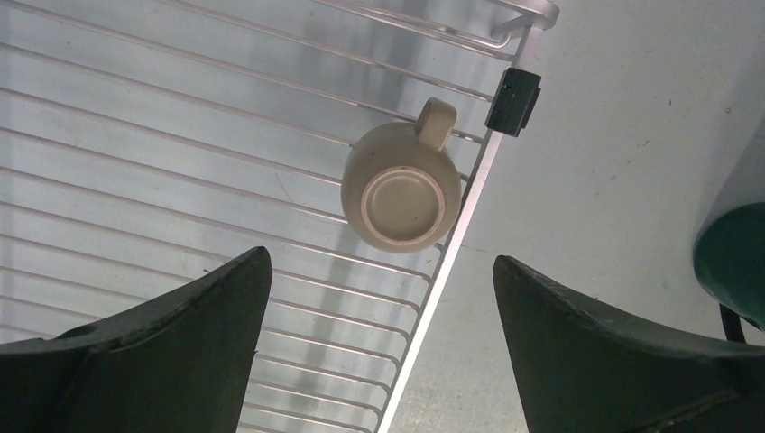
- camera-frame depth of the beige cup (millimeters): 184
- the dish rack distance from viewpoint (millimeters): 266
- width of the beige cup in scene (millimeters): 57
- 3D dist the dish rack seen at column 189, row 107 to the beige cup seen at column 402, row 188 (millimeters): 176
